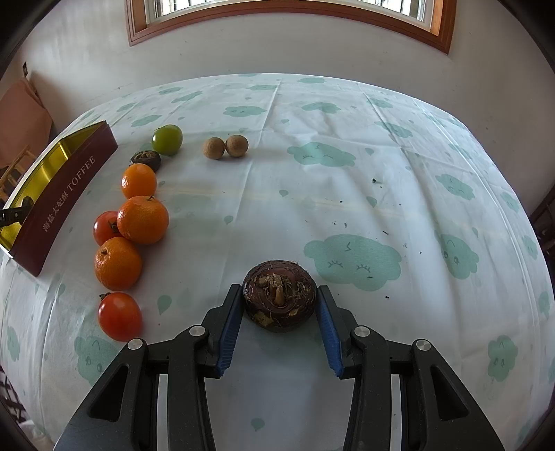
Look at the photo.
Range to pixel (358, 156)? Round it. That's 21 cm.
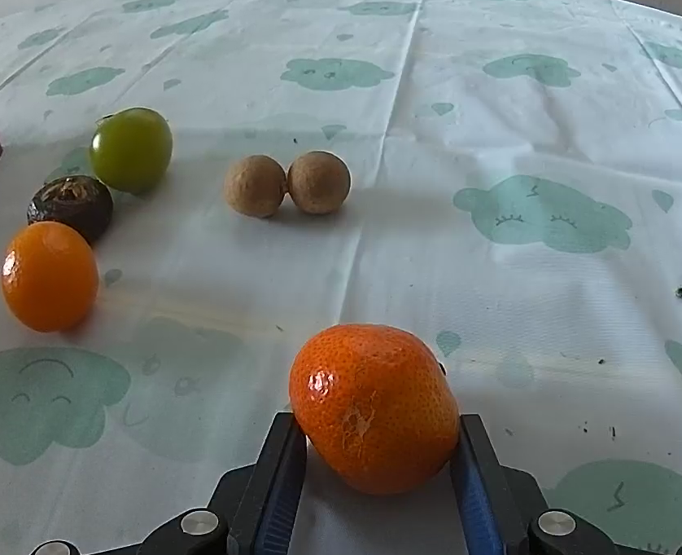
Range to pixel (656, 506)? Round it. That's 10 cm.
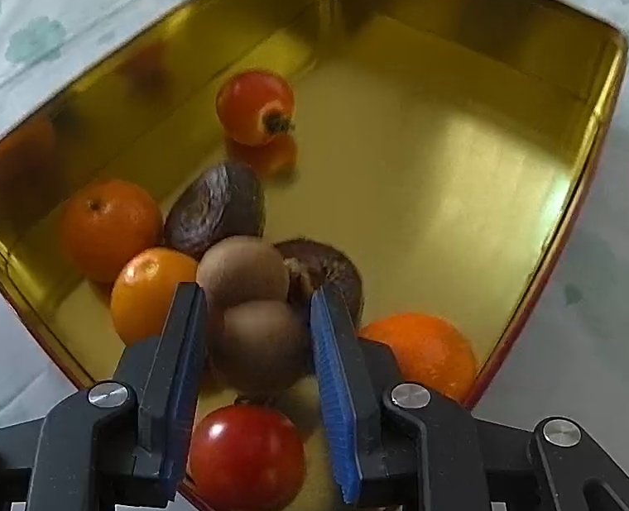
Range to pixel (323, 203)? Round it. That's 20 cm.
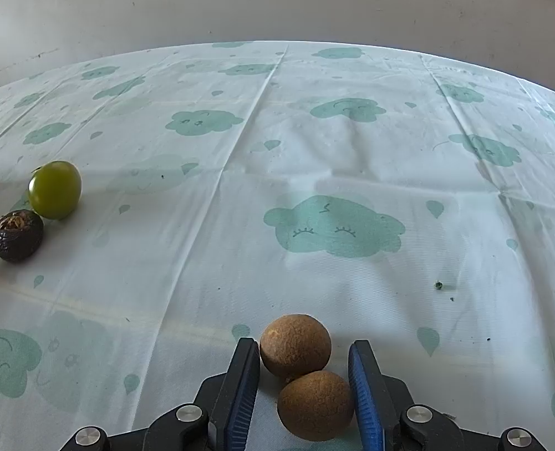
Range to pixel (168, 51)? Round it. That's 44 cm.
